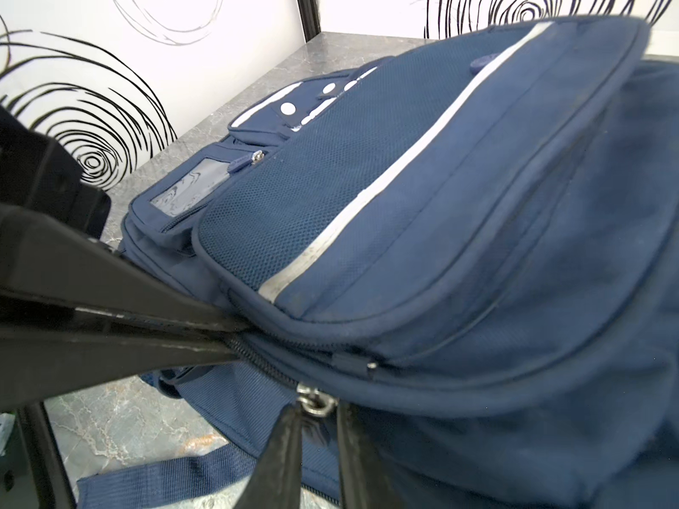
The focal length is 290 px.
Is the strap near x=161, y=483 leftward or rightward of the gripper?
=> left
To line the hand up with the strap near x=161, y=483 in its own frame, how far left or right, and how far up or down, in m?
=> 0.109 left, 0.140 down
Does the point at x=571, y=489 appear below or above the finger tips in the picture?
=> below
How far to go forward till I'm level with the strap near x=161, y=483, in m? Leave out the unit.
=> 0.050
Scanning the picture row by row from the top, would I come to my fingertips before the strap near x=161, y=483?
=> yes
